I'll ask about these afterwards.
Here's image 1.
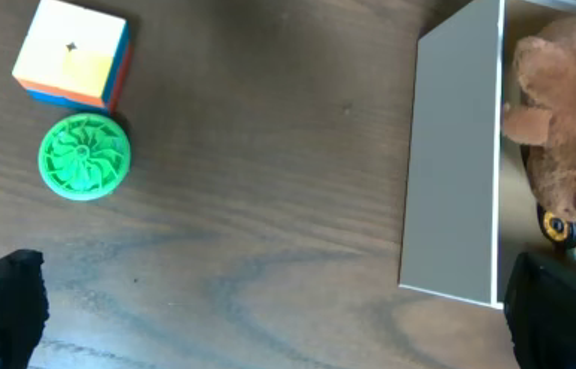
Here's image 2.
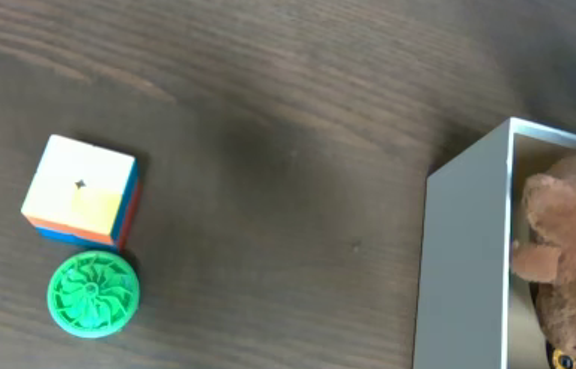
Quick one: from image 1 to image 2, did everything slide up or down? Down.
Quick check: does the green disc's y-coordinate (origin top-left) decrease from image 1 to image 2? No.
